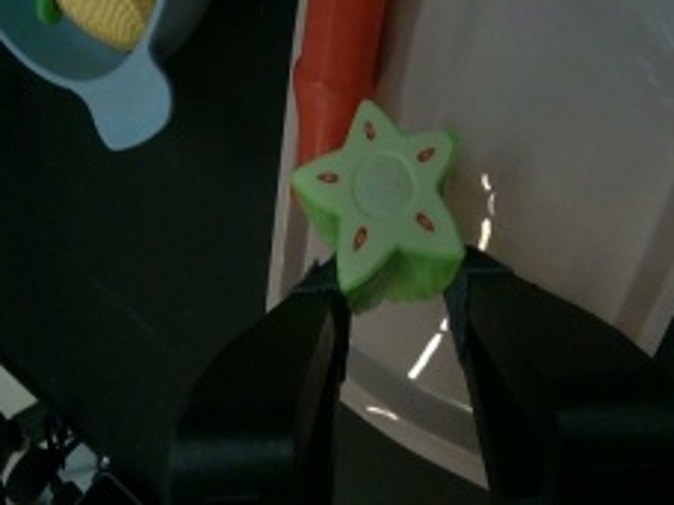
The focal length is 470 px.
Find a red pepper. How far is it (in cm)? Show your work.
Pixel: (344, 36)
Edges: (303, 44), (379, 54)
Size in the image = √((379 - 303)² + (54 - 44)²) = 77 px
Actual size ≈ 2.7 cm
Distance = focal length · actual size / size in the image = 470 · 2.7 / 77 = 16.5 cm
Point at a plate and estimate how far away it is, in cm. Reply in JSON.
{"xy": [601, 72], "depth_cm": 14.9}
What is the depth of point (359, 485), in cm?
23.0
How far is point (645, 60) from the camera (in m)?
0.143
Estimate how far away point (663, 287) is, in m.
0.151
